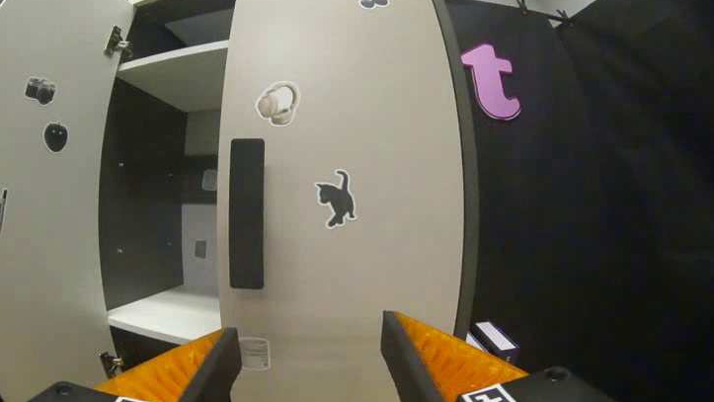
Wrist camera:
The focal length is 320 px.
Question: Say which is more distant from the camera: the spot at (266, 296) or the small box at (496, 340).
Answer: small box at (496, 340)

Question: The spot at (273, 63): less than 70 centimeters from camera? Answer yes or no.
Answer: yes

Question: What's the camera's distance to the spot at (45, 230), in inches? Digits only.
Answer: 10.7

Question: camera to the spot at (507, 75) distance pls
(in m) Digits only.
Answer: 0.777

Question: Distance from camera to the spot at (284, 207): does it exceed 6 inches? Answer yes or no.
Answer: yes

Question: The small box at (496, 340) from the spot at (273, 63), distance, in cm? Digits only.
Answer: 56.4

